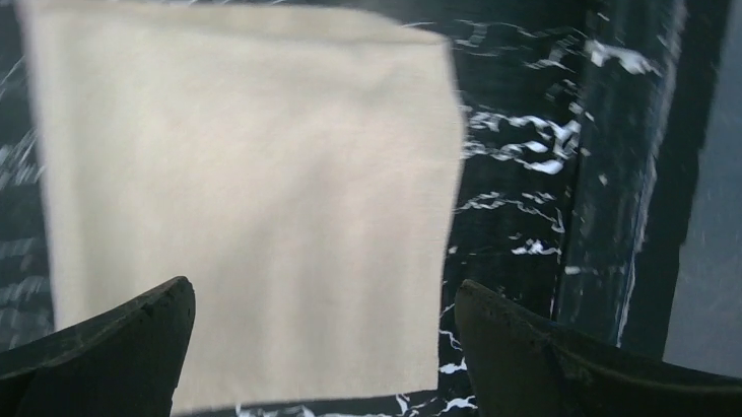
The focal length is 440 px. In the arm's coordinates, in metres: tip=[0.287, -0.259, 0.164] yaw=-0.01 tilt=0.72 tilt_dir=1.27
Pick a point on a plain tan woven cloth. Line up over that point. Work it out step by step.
Plain tan woven cloth: at (250, 126)
Where the gripper would land: (270, 221)
Offset right in the picture: about -0.012 m
Offset up in the picture: about 0.060 m
Picture right, in the arm's axes = (cos(yaw), sin(yaw)) = (cos(-0.01), sin(-0.01)) = (1.000, -0.010)
Picture up, in the arm's axes = (-sin(yaw), cos(yaw)) = (0.010, 1.000)
Move = offset right * picture right + offset up * picture up = -0.012 * (1.000, -0.010) + 0.060 * (0.010, 1.000) = (-0.011, 0.060) m
New position = tip + move = (0.287, -0.259) + (-0.011, 0.060) = (0.276, -0.199) m
Length of the move = sqrt((-0.011)^2 + 0.060^2) = 0.061 m
Lined up already (within 0.02 m)? 0.061 >= 0.02, so no
